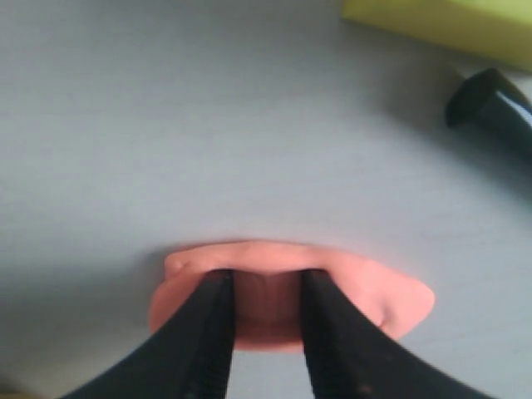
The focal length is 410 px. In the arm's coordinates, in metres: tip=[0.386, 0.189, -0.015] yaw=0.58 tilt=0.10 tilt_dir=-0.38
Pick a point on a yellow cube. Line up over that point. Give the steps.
Yellow cube: pixel (488, 28)
Spot straight below the gripper: (270, 298)
Error right in the image ≈ 0.042 m
Error up in the image ≈ 0.075 m
Image right, in the arm's axes = (cos(yaw), sin(yaw)) = (cos(0.58), sin(0.58)) = (0.836, 0.548)
Image up, in the arm's axes = (-sin(yaw), cos(yaw)) = (-0.548, 0.836)
Move = error right × image right + error up × image up = 0.042 × (0.836, 0.548) + 0.075 × (-0.548, 0.836) = (-0.006, 0.086) m
Target = tip + move = (0.386, 0.189) + (-0.006, 0.086) = (0.380, 0.275) m
Length of the move = √((-0.006)² + 0.086²) = 0.086 m
Lined up already (within 0.02 m)? 0.086 ≥ 0.02, so no
